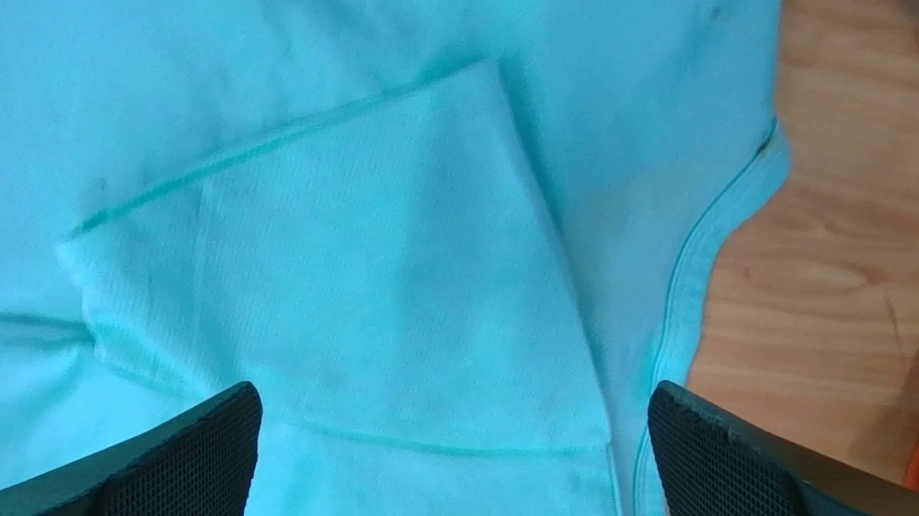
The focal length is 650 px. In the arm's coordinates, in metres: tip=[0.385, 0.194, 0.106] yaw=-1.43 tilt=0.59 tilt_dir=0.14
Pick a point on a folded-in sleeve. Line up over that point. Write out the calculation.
Folded-in sleeve: pixel (400, 284)
Spot straight below the gripper: (462, 290)
Gap right in the image ≈ -0.022 m
Gap up in the image ≈ 0.003 m
Image right, in the arm's axes = (cos(yaw), sin(yaw)) = (cos(-1.43), sin(-1.43)) = (0.140, -0.990)
Image up, in the arm's axes = (-sin(yaw), cos(yaw)) = (0.990, 0.140)
Move = gap right × image right + gap up × image up = -0.022 × (0.140, -0.990) + 0.003 × (0.990, 0.140) = (0.000, 0.022) m
Goal = tip + move = (0.385, 0.194) + (0.000, 0.022) = (0.385, 0.216) m
Distance to move = √(0.000² + 0.022²) = 0.022 m
Already lined up (within 0.02 m)? 0.022 ≥ 0.02, so no
